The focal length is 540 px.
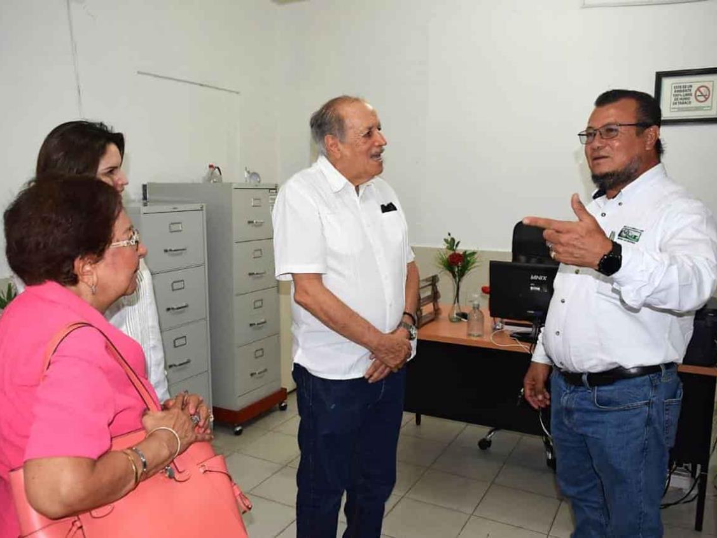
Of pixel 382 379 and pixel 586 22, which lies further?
pixel 586 22

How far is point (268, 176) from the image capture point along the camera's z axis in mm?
4770

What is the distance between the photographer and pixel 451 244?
4070 mm

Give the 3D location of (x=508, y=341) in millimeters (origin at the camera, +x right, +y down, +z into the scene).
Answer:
(780, 377, 2801)

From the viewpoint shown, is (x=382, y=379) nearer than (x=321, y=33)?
Yes

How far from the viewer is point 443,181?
171 inches

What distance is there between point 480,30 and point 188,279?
111 inches

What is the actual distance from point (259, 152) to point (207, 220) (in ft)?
3.88

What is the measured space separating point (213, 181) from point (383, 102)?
1.57 m

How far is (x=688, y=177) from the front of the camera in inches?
144

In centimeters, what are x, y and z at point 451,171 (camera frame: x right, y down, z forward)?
(74, -78, 431)

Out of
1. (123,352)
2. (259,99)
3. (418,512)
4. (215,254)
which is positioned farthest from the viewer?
(259,99)

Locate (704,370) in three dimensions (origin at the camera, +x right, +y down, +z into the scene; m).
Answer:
(1.53, 0.45, 2.38)

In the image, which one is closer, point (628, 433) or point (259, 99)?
point (628, 433)

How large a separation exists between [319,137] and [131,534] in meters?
1.45

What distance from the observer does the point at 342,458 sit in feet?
6.25

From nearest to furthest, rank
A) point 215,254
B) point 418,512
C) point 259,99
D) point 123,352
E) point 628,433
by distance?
point 123,352 → point 628,433 → point 418,512 → point 215,254 → point 259,99

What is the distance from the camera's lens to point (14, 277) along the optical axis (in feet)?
4.28

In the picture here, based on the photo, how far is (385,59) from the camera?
4.43 m

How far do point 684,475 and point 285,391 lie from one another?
2.64 meters

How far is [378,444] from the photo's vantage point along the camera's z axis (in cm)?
202

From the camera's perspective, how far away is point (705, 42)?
3548 millimetres

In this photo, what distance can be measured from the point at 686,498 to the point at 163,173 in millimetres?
3741
